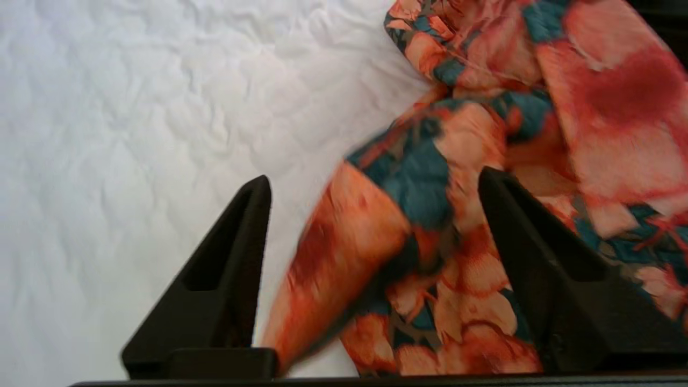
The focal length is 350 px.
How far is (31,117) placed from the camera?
560 mm

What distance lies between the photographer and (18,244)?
495mm

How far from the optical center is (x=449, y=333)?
0.383 metres

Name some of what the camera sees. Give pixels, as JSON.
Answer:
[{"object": "shirt", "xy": [484, 134]}]

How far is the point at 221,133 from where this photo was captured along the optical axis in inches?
17.37

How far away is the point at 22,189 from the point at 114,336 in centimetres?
28.3

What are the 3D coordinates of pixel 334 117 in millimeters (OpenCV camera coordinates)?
(-12, -103, 436)

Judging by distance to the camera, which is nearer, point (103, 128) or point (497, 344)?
point (497, 344)

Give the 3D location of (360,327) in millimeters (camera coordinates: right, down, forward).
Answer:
(18, 143, 393)

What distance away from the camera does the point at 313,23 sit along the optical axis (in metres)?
0.483

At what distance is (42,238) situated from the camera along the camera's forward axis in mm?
494

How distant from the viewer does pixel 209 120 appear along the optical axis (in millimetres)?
450

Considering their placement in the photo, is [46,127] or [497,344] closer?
[497,344]

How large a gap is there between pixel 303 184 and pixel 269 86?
5.81 inches

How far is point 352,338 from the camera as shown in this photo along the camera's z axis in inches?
15.26

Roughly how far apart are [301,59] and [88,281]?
1.357ft

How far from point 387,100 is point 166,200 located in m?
0.316
